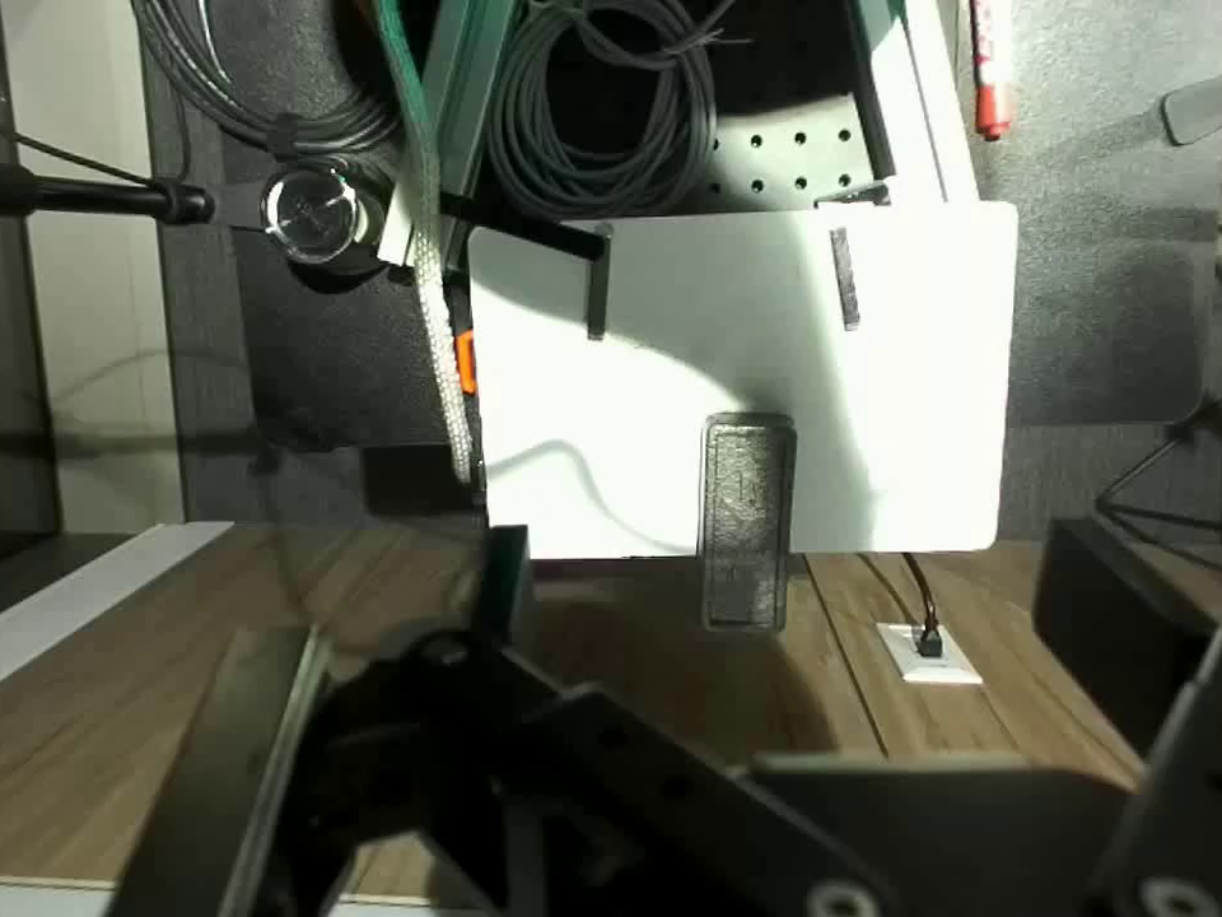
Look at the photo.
Quick check: is the dark grey rectangular block seen at (747, 524) narrow enough for fingers that open to 10 cm? Answer yes or no. Yes
In the wrist camera's frame, what's the left/right, up/down and forward/back translation from the dark grey rectangular block seen at (747, 524) to the flat white tray seen at (632, 396)? Use cm. Left 6.9 cm, up 7.5 cm, back 1.0 cm
